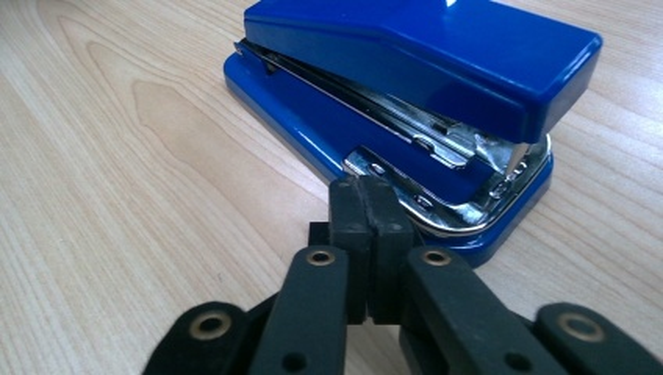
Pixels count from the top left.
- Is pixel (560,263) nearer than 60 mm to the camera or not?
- No.
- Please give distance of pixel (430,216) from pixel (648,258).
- 66 mm.
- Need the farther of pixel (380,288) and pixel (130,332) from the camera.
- Pixel (130,332).
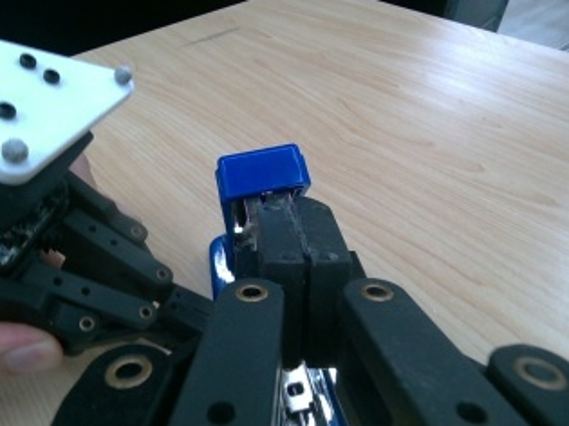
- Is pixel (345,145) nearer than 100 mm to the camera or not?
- No.
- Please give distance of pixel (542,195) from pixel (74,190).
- 283 mm.
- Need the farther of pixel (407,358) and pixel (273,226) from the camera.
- Pixel (273,226).
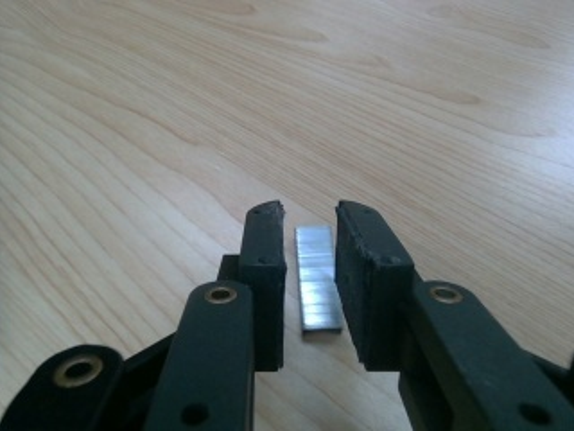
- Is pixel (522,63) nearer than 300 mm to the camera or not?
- Yes.
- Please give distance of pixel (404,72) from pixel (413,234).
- 91 mm.
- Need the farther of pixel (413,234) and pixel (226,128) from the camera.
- Pixel (226,128).
